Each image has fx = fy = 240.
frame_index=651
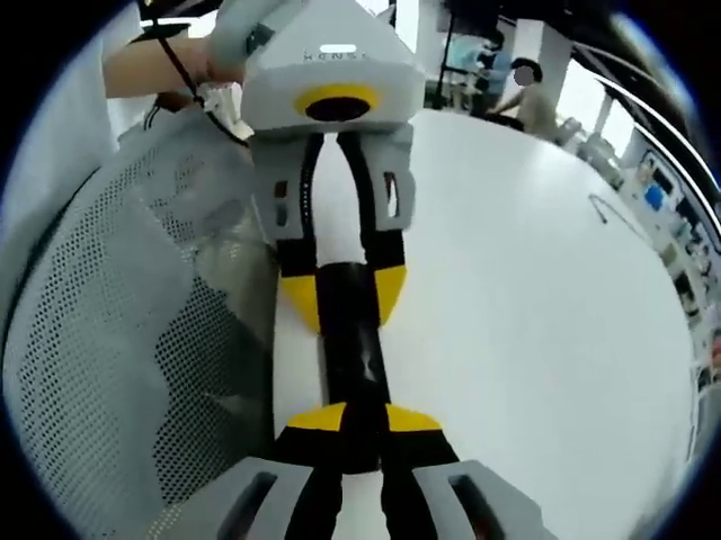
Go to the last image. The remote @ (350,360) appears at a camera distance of 13.3 centimetres.
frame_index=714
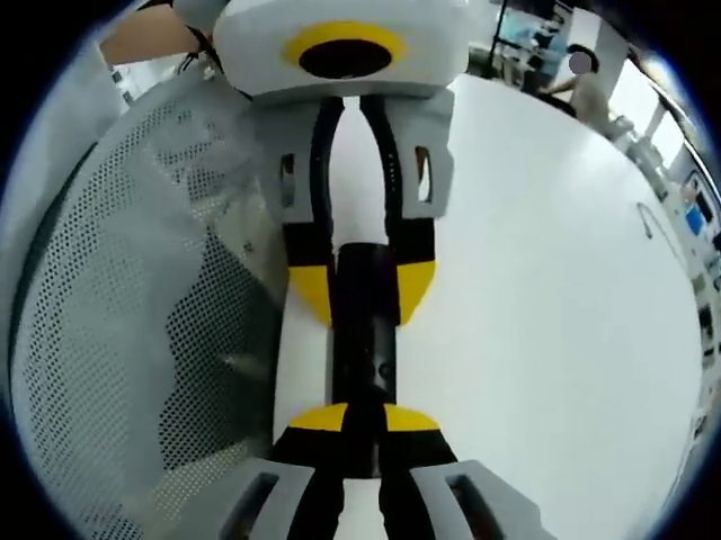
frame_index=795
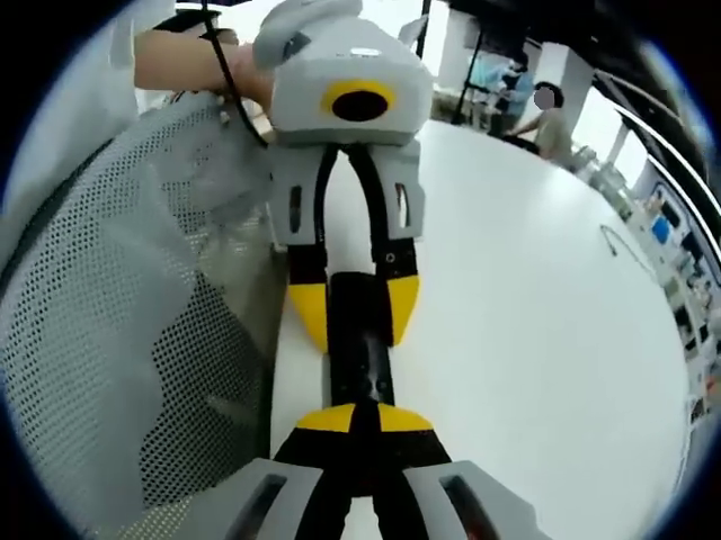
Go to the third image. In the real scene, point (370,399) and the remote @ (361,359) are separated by 2.4 centimetres, point to point.
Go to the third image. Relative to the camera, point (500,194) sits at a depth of 31.6 centimetres.
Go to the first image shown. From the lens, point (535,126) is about 112.8 centimetres away.
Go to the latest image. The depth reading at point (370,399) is 12.3 centimetres.
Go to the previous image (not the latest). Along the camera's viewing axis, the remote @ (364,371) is 12.7 centimetres out.
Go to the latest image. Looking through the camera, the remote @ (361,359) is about 13.4 centimetres away.
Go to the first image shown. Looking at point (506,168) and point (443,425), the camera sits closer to point (443,425).
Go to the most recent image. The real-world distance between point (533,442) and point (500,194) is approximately 34.9 centimetres.
